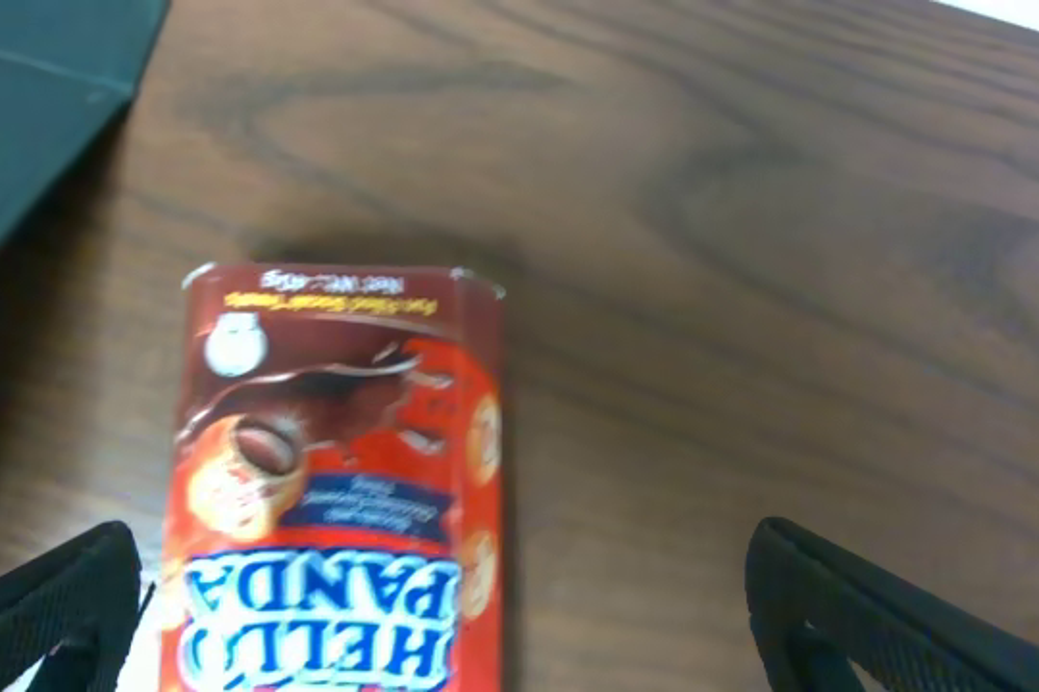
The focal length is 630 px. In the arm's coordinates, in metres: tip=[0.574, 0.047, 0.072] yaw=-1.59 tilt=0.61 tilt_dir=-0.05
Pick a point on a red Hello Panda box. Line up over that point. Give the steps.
Red Hello Panda box: pixel (343, 479)
Going straight down, the gripper lands at: (427, 540)
Gap right in the image ~ -0.018 m
Gap up in the image ~ 0.013 m
Image right, in the arm's axes = (cos(yaw), sin(yaw)) = (cos(-1.59), sin(-1.59)) = (-0.019, -1.000)
Image up, in the arm's axes = (-sin(yaw), cos(yaw)) = (1.000, -0.019)
Move = gap right * image right + gap up * image up = -0.018 * (-0.019, -1.000) + 0.013 * (1.000, -0.019) = (0.013, 0.018) m
New position = tip + move = (0.574, 0.047) + (0.013, 0.018) = (0.587, 0.065) m
Distance to move = sqrt(0.013**2 + 0.018**2) = 0.022 m
Lined up to begin with (within 0.02 m)? 0.022 >= 0.02, so no
